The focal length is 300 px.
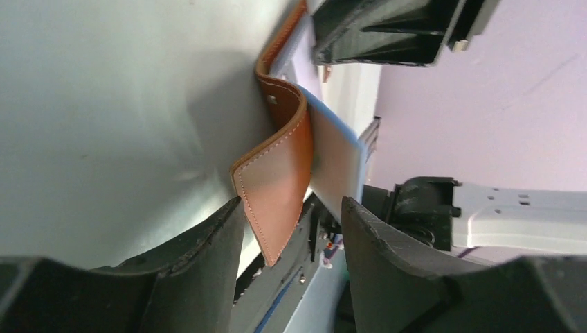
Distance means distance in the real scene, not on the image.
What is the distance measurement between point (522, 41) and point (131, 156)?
65.3 centimetres

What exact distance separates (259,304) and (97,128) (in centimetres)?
19.8

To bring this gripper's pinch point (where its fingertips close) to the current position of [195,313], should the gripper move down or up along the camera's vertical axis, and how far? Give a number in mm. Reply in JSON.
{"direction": "down", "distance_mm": 19}

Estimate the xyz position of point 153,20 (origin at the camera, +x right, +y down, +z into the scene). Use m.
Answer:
(-0.049, -0.050, 0.101)

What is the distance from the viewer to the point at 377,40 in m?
0.192

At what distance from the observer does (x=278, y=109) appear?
0.574 ft

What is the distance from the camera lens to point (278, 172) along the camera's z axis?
0.148m

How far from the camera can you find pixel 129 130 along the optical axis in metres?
0.102

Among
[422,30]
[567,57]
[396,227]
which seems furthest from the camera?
[567,57]

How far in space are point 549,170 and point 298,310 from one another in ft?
1.832

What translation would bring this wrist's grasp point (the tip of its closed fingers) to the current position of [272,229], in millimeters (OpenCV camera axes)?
(-11, 17, 18)

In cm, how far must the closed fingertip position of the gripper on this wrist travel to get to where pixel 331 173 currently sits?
3.4

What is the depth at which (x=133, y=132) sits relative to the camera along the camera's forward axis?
10.4 centimetres

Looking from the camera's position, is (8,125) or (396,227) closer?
(8,125)

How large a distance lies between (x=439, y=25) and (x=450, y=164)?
1.757ft

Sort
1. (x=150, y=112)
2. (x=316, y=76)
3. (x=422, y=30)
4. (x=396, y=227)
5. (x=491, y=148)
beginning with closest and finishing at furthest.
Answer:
1. (x=150, y=112)
2. (x=422, y=30)
3. (x=316, y=76)
4. (x=396, y=227)
5. (x=491, y=148)

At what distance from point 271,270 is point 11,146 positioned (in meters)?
0.208

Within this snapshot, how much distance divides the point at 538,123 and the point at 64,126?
70.3 cm

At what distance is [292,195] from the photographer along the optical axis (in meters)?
0.169

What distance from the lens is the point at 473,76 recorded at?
0.566 m

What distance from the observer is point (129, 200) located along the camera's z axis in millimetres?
108

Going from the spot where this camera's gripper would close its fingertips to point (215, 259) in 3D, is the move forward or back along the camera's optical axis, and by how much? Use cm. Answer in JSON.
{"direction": "back", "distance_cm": 5.7}

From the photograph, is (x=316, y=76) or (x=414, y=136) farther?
(x=414, y=136)

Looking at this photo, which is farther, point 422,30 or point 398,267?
point 422,30

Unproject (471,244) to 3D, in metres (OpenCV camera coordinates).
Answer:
(0.197, 0.086, 0.329)

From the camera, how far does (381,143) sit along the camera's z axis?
69.0 cm

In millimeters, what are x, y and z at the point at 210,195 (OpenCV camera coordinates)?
(-44, 14, 153)
